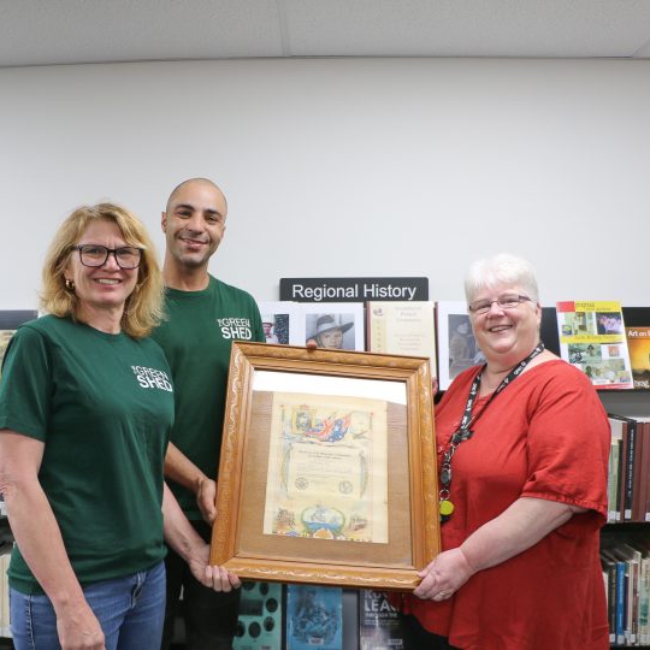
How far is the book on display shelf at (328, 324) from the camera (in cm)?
238.9
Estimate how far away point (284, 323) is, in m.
2.404
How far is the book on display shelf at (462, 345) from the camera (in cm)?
233.6
